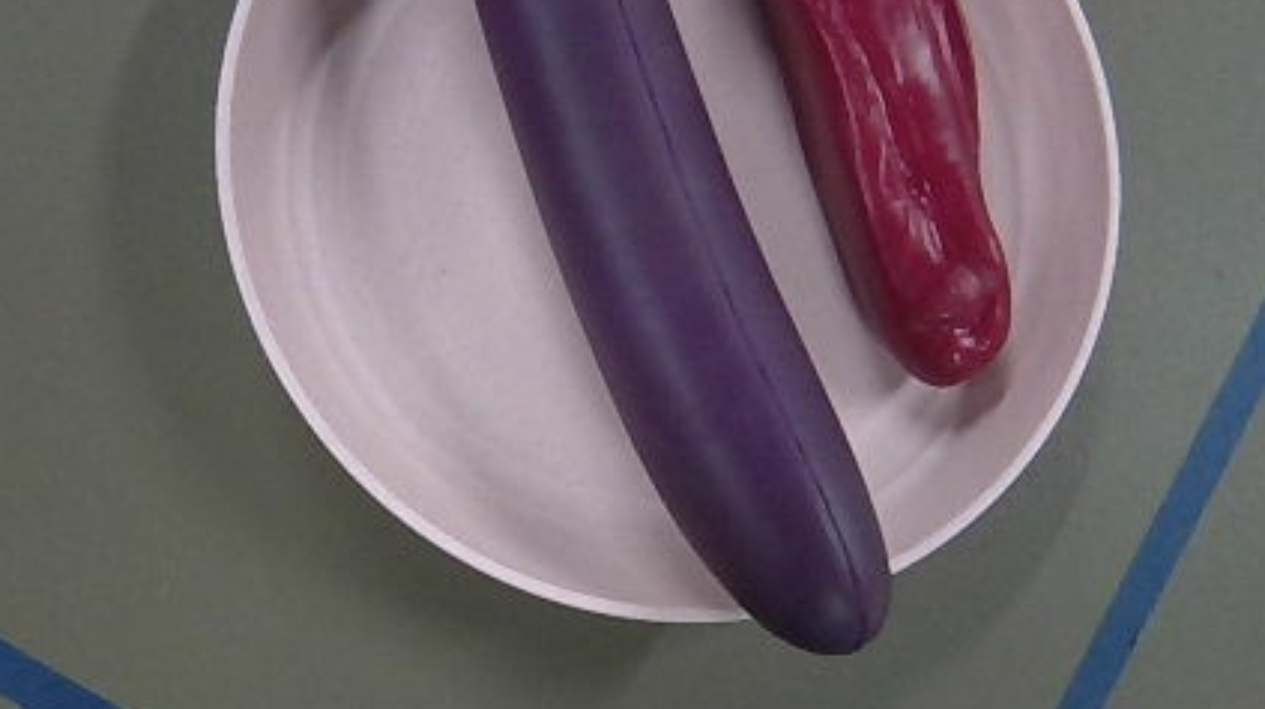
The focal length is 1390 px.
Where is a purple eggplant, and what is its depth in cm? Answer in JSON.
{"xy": [707, 369], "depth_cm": 26.9}
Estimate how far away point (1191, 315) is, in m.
0.339
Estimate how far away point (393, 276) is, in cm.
30.8
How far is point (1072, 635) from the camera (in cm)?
32.8
